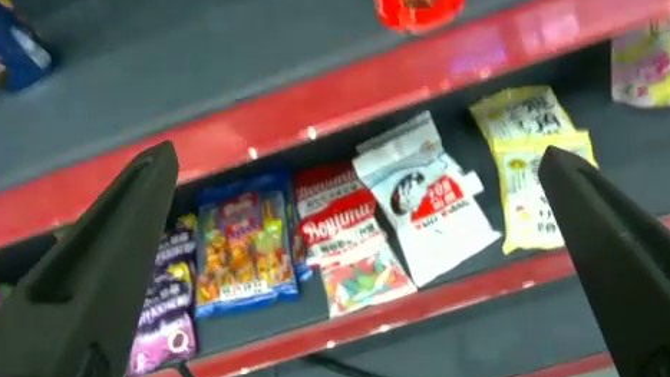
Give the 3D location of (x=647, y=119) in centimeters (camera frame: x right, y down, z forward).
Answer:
(47.5, -10.5, 72.3)

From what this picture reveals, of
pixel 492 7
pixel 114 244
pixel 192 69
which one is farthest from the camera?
pixel 192 69

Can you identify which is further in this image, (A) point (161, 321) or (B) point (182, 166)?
(A) point (161, 321)

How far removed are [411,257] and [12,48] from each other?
52.7 centimetres

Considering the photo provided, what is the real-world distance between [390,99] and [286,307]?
444mm

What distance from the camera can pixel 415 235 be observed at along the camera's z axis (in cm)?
68.0

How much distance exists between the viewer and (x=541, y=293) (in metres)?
1.000

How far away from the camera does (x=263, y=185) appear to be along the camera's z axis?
0.804 metres

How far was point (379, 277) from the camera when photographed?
0.674m

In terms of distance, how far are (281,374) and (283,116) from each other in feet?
2.769

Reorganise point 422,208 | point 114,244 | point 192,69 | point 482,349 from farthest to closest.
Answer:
point 482,349 > point 422,208 > point 192,69 > point 114,244

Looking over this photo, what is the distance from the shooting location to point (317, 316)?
0.681 metres

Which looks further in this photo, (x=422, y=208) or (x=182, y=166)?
(x=422, y=208)

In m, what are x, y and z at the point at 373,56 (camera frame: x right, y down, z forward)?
(0.027, -0.092, 0.331)

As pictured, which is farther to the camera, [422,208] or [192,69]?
[422,208]

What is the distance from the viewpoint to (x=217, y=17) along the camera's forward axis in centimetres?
43.1

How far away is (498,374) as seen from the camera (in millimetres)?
939

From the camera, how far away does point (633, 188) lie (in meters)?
0.673

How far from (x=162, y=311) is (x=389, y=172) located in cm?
41.7

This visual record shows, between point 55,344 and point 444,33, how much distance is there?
0.310m

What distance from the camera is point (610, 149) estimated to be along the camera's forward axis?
2.332ft

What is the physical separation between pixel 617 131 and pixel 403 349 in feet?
1.931

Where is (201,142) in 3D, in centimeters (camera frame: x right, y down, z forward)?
(-10.0, -3.4, 35.1)
